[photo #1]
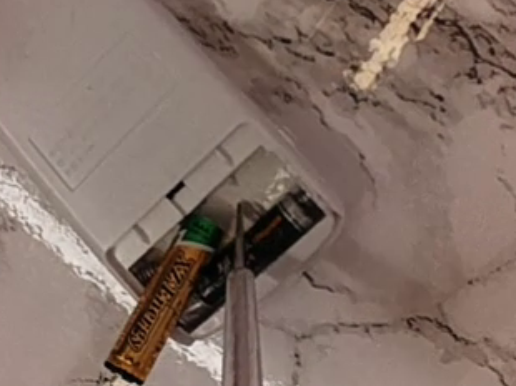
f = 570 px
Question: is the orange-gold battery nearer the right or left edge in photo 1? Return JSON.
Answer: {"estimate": "left"}

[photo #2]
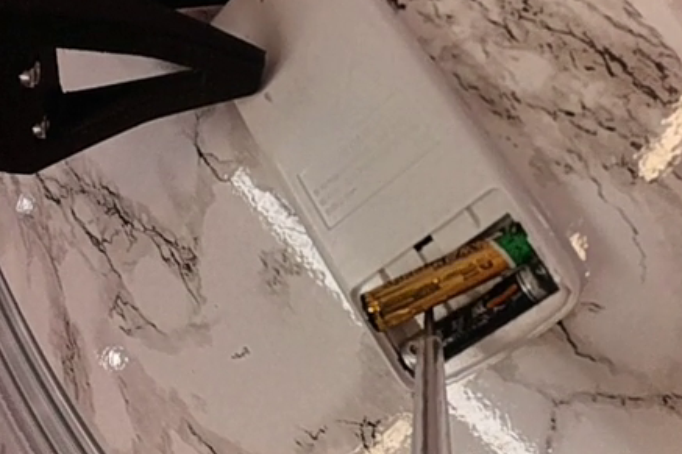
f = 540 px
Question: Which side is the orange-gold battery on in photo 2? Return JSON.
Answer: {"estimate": "right"}

